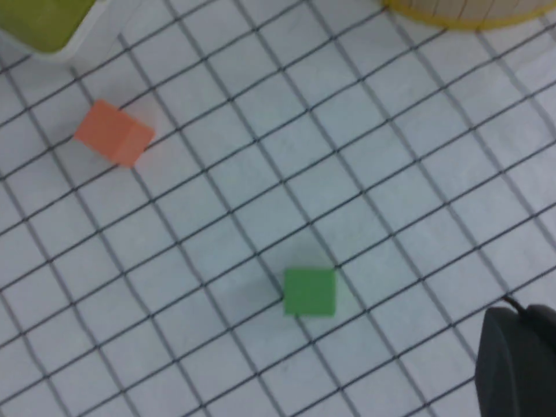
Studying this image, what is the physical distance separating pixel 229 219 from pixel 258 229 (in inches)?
0.94

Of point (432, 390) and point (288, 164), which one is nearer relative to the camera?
point (432, 390)

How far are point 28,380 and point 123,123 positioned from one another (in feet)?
0.69

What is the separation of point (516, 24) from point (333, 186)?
18.9 centimetres

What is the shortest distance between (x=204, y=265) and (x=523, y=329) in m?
0.32

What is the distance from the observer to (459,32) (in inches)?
15.92

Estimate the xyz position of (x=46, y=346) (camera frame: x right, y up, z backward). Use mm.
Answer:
(-178, -106, -417)

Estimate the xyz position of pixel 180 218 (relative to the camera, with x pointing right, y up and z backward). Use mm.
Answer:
(-76, -8, -415)

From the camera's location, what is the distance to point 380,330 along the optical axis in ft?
1.25

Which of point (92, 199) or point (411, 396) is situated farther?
point (92, 199)

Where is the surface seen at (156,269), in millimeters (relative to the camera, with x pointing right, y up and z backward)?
(-93, -47, -412)

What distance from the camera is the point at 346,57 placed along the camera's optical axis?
1.364 ft

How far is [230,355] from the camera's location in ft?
1.29

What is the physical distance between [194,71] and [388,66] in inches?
6.13

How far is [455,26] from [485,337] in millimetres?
347

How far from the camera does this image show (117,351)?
1.337 ft

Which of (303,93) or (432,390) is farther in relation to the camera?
(303,93)

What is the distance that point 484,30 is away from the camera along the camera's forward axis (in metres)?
0.40

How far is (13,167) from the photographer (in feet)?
1.45

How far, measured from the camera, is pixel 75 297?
418mm

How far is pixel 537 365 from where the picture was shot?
89mm
